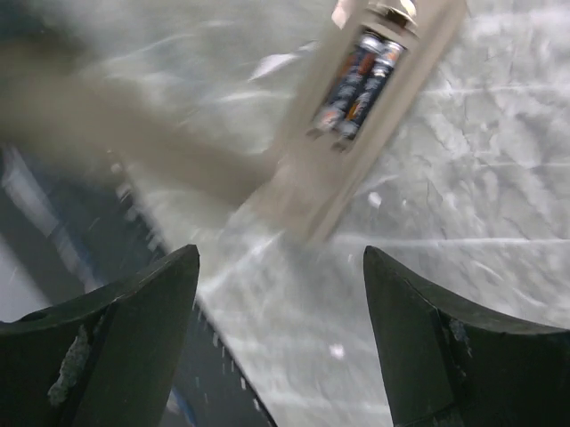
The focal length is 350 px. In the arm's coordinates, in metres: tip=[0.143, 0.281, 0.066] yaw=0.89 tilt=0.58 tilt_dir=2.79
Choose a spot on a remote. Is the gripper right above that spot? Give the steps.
Remote: pixel (378, 89)
Going straight down, the gripper lands at: (302, 215)
Gap right in the image ≈ 0.036 m
Gap up in the image ≈ 0.067 m
Image right, in the arm's axes = (cos(yaw), sin(yaw)) = (cos(0.89), sin(0.89)) = (0.629, 0.777)
Image up, in the arm's axes = (-sin(yaw), cos(yaw)) = (-0.777, 0.629)
Move = gap right × image right + gap up × image up = 0.036 × (0.629, 0.777) + 0.067 × (-0.777, 0.629) = (-0.029, 0.070) m
Target = tip + move = (0.143, 0.281) + (-0.029, 0.070) = (0.114, 0.351) m
Length of the move = √((-0.029)² + 0.070²) = 0.076 m
Lined up (within 0.02 m)? 0.076 ≥ 0.02, so no
